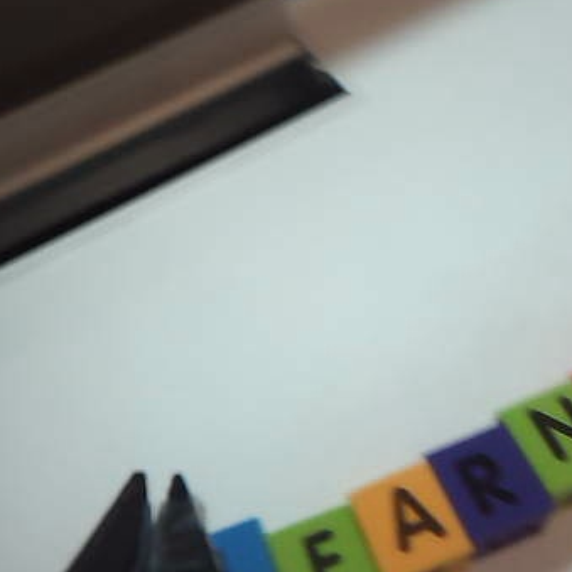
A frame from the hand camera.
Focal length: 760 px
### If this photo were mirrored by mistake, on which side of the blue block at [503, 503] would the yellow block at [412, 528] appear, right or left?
Right

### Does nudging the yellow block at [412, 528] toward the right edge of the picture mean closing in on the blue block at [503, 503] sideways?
Yes

